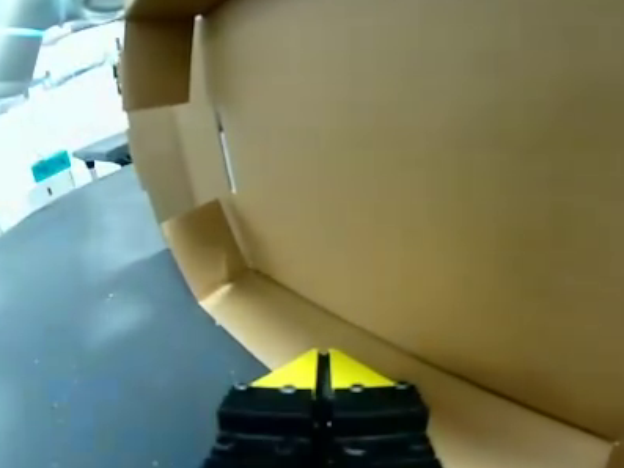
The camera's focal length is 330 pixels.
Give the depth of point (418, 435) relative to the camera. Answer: About 6.6 centimetres.
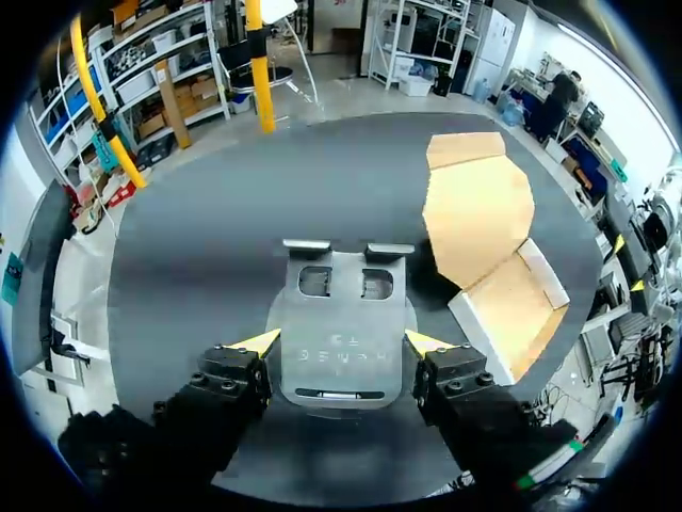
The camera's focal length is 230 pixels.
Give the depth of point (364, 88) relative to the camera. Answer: About 242.9 centimetres.
